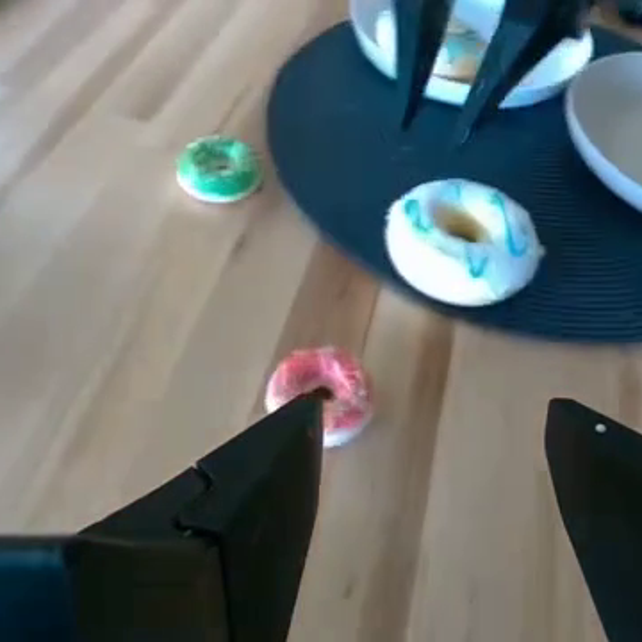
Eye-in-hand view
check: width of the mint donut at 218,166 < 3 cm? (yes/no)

No

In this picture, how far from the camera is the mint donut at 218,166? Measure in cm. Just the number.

34.5

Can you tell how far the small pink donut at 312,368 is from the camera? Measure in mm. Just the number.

270

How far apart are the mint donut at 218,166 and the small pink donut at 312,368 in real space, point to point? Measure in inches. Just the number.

6.0

